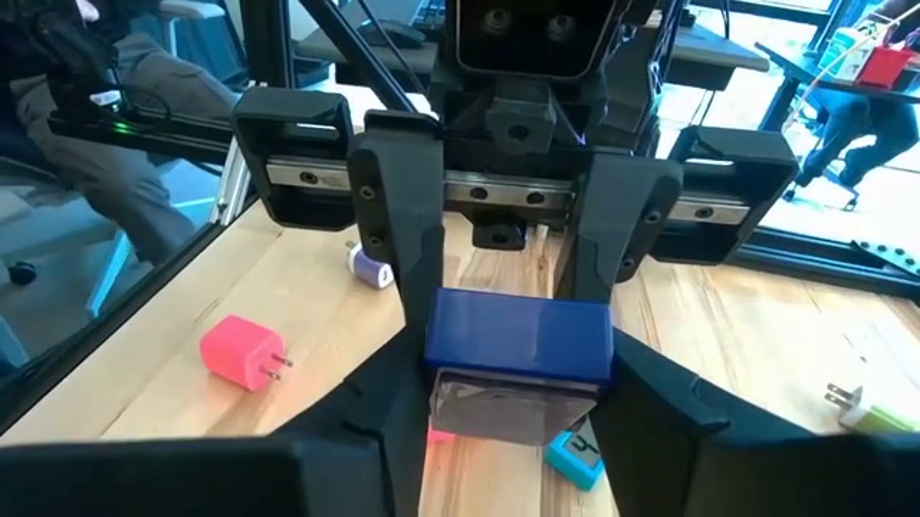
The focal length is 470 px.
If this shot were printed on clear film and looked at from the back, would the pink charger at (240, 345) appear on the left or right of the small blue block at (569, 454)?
Right.
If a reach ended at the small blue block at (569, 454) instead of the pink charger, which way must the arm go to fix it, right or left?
Left.
